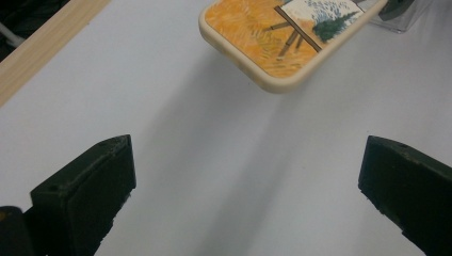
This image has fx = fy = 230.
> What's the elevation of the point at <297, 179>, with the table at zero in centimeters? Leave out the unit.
0.0
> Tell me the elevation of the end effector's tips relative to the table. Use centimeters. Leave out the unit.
11.2
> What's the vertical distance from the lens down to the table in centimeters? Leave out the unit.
21.9
